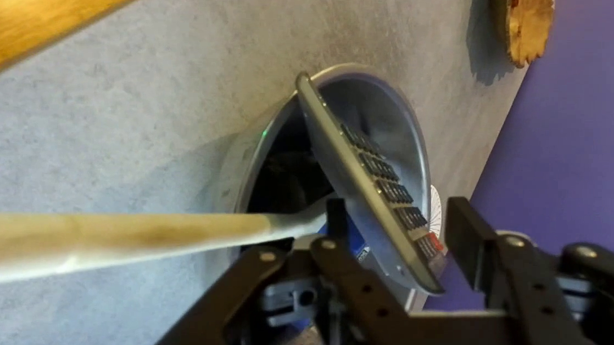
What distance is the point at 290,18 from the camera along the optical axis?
0.920ft

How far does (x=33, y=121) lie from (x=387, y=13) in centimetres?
31.4

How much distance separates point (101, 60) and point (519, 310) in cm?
19.0

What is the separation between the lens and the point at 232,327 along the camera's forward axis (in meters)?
0.092

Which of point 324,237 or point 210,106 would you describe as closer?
point 324,237

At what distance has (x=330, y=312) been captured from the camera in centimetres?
10.3

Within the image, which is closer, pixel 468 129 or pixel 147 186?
pixel 147 186

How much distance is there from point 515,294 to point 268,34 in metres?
0.223

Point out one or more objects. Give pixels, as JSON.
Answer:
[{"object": "calculator", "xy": [357, 178]}, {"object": "pale wooden stick", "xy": [134, 242]}, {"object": "bowl", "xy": [378, 107]}]

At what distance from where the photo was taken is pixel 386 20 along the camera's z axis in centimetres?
38.4

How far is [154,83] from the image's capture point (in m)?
0.207

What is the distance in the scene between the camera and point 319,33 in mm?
307

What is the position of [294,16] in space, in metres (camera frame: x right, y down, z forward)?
(-0.009, -0.109, 0.283)

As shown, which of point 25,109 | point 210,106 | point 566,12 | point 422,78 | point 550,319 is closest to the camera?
point 550,319

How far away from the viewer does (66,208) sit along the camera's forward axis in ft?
0.590

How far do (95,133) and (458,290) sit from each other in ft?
1.630

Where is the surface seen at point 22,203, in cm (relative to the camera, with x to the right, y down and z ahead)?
(-11.5, 1.3, 16.8)

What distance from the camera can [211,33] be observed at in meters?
0.231
